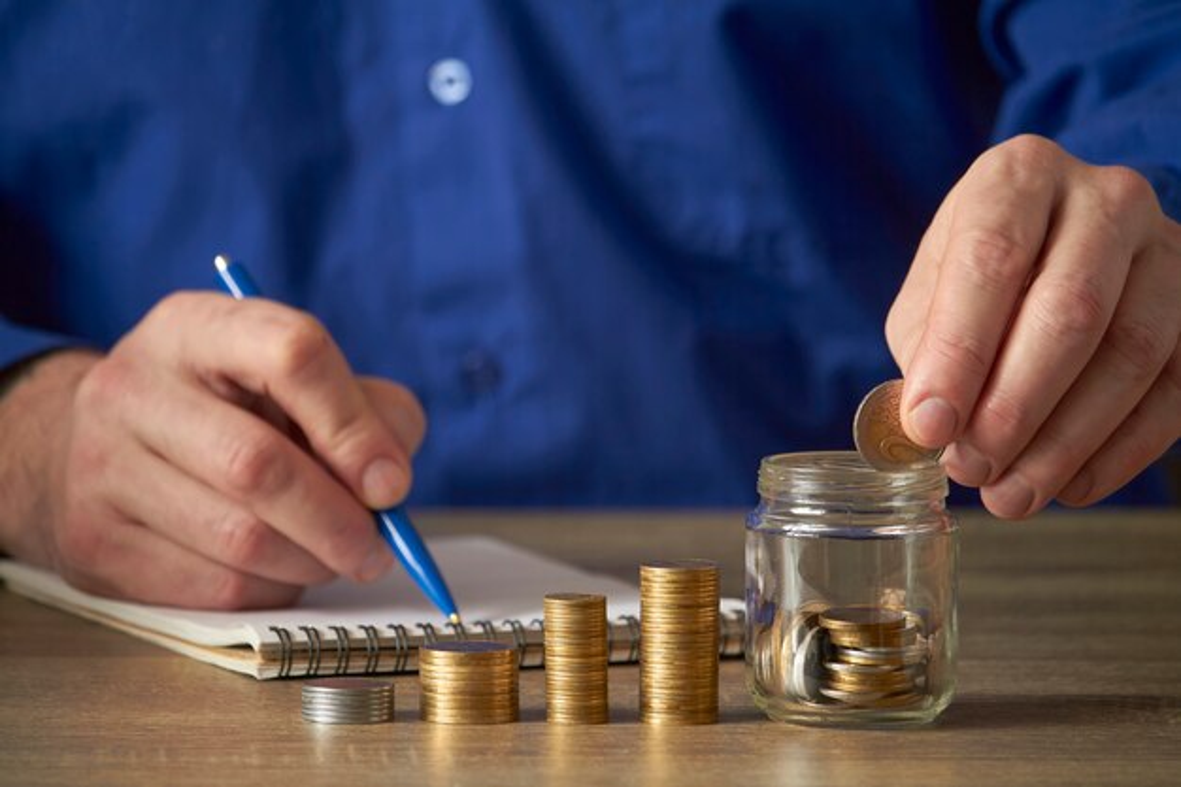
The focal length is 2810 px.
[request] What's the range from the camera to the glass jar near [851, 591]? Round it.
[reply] 0.73 m
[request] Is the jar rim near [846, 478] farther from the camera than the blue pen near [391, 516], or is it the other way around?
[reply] the blue pen
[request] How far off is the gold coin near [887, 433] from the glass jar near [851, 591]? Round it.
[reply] 0.04 m
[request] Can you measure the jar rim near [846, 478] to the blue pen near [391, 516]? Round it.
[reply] 0.20 m
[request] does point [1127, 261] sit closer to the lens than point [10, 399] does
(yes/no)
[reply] yes
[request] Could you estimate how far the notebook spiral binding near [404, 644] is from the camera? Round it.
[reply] 0.80 m
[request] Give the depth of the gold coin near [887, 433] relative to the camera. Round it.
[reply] 0.73 m
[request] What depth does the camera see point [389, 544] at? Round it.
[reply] 0.87 m
